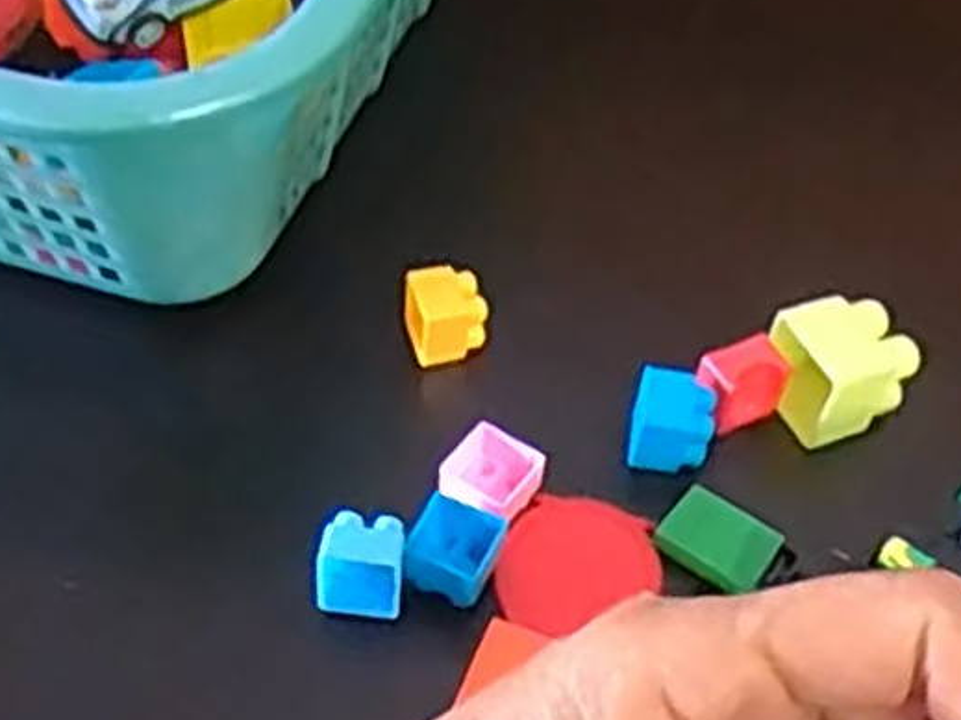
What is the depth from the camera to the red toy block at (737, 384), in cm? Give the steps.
Edges: (701, 385), (783, 355)
Actual size parallel to the image plane ≈ 2.4 cm
Apparent size = √((783 - 701)² + (385 - 355)²) = 87 px
Focal length ≈ 1330 px
Depth = focal length × actual size / apparent size = 1330 × 2.4 / 87 = 36.7 cm
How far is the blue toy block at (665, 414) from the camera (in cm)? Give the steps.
Edges: (671, 368), (671, 475)
Actual size parallel to the image plane ≈ 2.8 cm
Apparent size = 475 - 368 = 107 px
Depth = focal length × actual size / apparent size = 1330 × 2.8 / 107 = 34.8 cm
